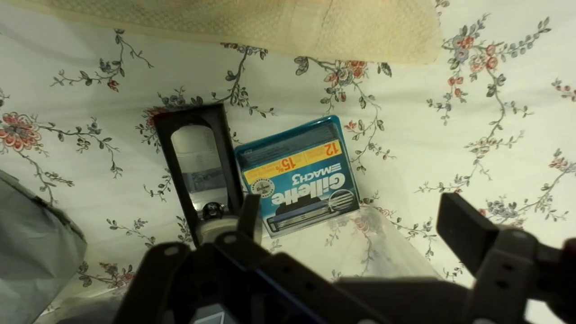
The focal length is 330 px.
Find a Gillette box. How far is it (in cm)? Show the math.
Position in the image: (294, 164)
Edges: (284, 131), (315, 223)
Size in pixels = √((315 − 284)² + (223 − 131)²) = 97 px
Real size ≈ 9.8 cm
Distance from the camera = focal length × real size ÷ size in pixels = 330 × 9.8 ÷ 97 = 33.3 cm
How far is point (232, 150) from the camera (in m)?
0.30
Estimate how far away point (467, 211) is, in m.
0.14
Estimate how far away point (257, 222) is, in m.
0.14
